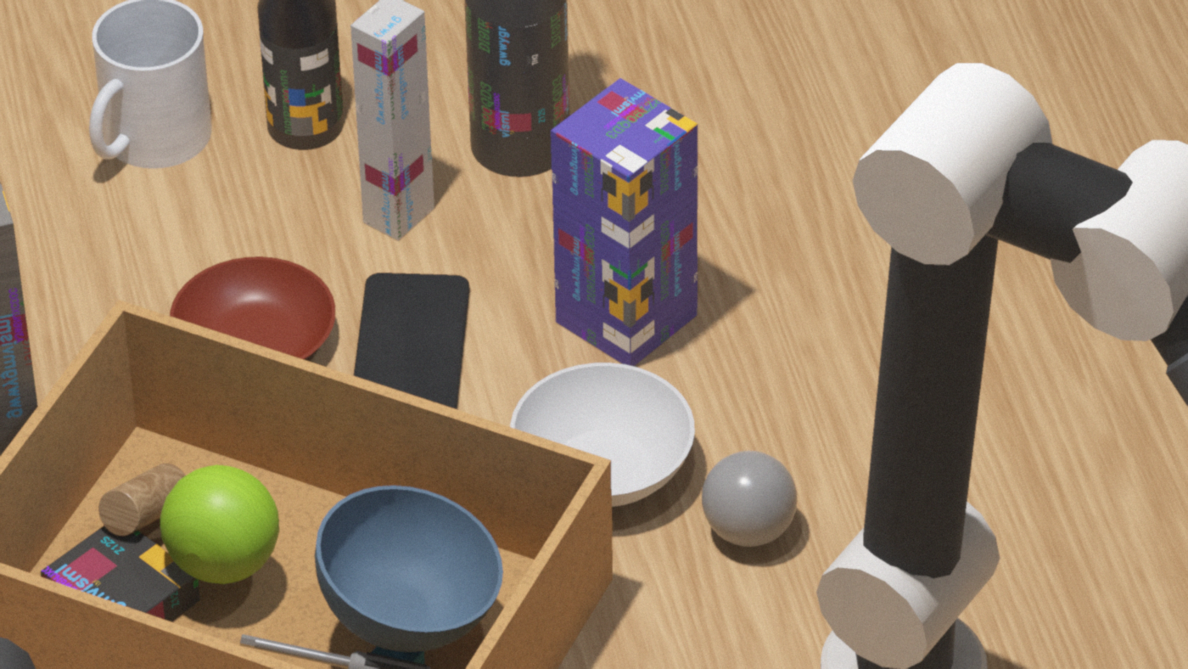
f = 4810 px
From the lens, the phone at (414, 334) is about 12 feet away.
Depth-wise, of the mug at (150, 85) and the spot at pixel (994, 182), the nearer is the spot at pixel (994, 182).
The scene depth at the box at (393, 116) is 11 feet.
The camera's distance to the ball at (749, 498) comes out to 11 feet.
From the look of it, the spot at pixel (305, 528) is 11 feet from the camera.
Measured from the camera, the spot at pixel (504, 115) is 12 feet away.
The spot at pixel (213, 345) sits 11 feet from the camera.
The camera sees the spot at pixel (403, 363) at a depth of 11 feet.
